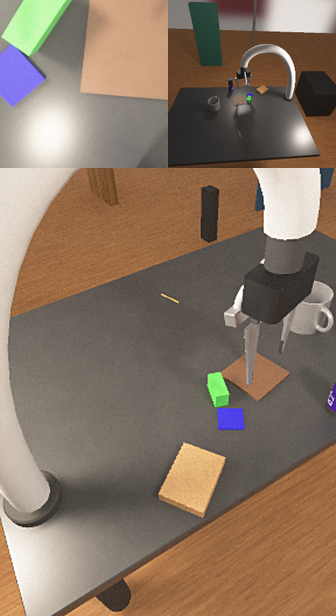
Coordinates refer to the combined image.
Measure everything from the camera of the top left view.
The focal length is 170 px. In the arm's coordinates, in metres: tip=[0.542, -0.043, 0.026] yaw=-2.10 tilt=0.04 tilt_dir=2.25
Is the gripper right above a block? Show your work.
Block: pixel (36, 17)
Where the gripper would land: (73, 92)
Error right in the picture: about -0.027 m
Error up in the picture: about 0.072 m
Picture right, in the arm's axes = (cos(yaw), sin(yaw)) = (cos(-2.10), sin(-2.10)) = (-0.505, -0.863)
Picture up, in the arm's axes = (-sin(yaw), cos(yaw)) = (0.863, -0.505)
Move = error right * picture right + error up * picture up = -0.027 * (-0.505, -0.863) + 0.072 * (0.863, -0.505) = (0.076, -0.013) m
Target = tip + move = (0.542, -0.043) + (0.076, -0.013) = (0.618, -0.056) m
Distance to move = sqrt(0.076^2 + (-0.013)^2) = 0.077 m
Lined up (within 0.02 m)? 0.077 >= 0.02, so no
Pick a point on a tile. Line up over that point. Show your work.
Tile: pixel (12, 75)
Where the gripper would land: (73, 92)
Error right in the picture: about -0.060 m
Error up in the picture: about 0.020 m
Picture right, in the arm's axes = (cos(yaw), sin(yaw)) = (cos(-2.10), sin(-2.10)) = (-0.505, -0.863)
Picture up, in the arm's axes = (-sin(yaw), cos(yaw)) = (0.863, -0.505)
Move = error right * picture right + error up * picture up = -0.060 * (-0.505, -0.863) + 0.020 * (0.863, -0.505) = (0.048, 0.042) m
Target = tip + move = (0.542, -0.043) + (0.048, 0.042) = (0.590, -0.001) m
Distance to move = sqrt(0.048^2 + 0.042^2) = 0.064 m
Lined up before moving (within 0.02 m)? 0.064 >= 0.02, so no
